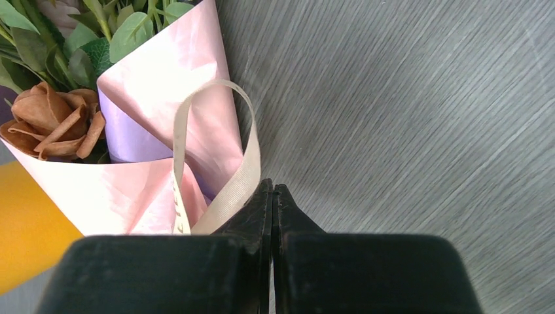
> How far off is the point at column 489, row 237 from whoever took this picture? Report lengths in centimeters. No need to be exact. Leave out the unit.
17
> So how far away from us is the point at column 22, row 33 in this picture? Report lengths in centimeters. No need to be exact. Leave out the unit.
15
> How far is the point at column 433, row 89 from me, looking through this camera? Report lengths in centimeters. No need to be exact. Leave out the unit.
15
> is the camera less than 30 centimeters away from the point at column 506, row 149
Yes
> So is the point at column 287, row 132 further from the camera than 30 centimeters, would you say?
No
